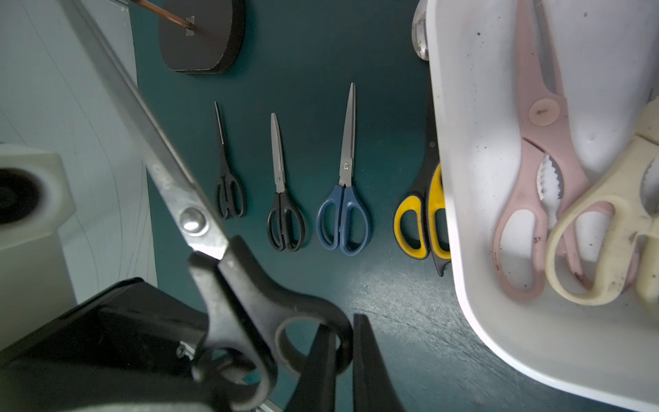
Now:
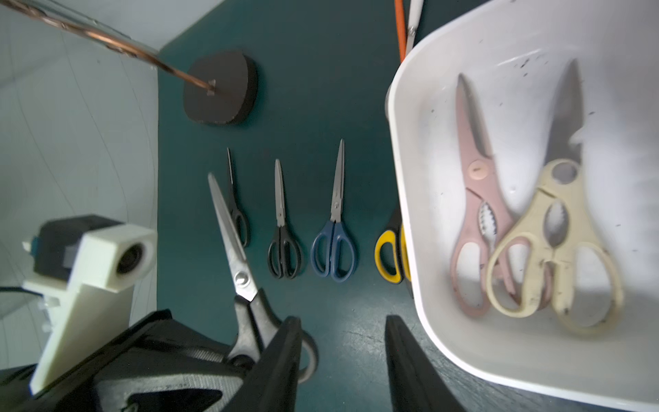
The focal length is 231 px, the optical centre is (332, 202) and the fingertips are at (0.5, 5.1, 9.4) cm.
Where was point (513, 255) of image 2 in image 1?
[582, 225]
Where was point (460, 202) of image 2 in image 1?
[511, 158]
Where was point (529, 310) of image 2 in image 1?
[607, 297]
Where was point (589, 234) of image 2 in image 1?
out of view
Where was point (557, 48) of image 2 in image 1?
out of view
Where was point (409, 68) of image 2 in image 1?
out of view
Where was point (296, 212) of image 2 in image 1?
[297, 176]
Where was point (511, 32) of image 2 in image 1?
out of view
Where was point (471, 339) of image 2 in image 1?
[516, 328]
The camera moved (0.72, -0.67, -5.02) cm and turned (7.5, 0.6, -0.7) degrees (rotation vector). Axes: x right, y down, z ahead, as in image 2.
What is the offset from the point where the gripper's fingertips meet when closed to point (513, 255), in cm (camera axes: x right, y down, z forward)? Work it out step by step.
Same point in image 1: (582, 225)
Lens distortion: small
Without the rotation = (582, 225) rotated by (-7.5, -0.6, 0.7) degrees = (582, 259)
Shift in x = 582 - 513 = 69 px
Pixels from centre = 582 - 332 = 250 px
Depth = (focal length × move right - pixels from centre × move ahead) / shift = (231 × 0.72 - 250 × (-5.02)) / 69 = (166.32 - (-1255)) / 69 = 1421.32 / 69 = 20.6 cm
Right of the camera ≈ 16.1 cm
Down from the camera ≈ 4.4 cm
Offset = (right, down, depth) - fingertips = (16.1, 4.4, 20.6) - (0.5, 5.1, 9.4) = (15.6, -0.7, 11.2) cm
Between the fingers? no
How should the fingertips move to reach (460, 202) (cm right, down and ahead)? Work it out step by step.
Same point in image 1: (511, 158)
Lens distortion: small
Without the rotation = (511, 158) rotated by (-7.5, -0.6, 0.7) degrees = (505, 191)
Shift in x = 505 - 460 = 45 px
Pixels from centre = 505 - 332 = 173 px
Depth = (focal length × move right - pixels from centre × move ahead) / shift = (231 × 0.72 - 173 × (-5.02)) / 45 = (166.32 - (-868.46)) / 45 = 1034.78 / 45 = 23.0 cm
Right of the camera = (x - centre x) × depth / focal length = (460 - 332) × 23.0 / 231 = 12.7 cm
Down from the camera = (y - centre y) × depth / focal length = (202 - 202) × 23.0 / 231 = 0.0 cm
Offset = (right, down, depth) - fingertips = (12.7, 0.0, 23.0) - (0.5, 5.1, 9.4) = (12.2, -5.1, 13.6) cm
Between the fingers? no
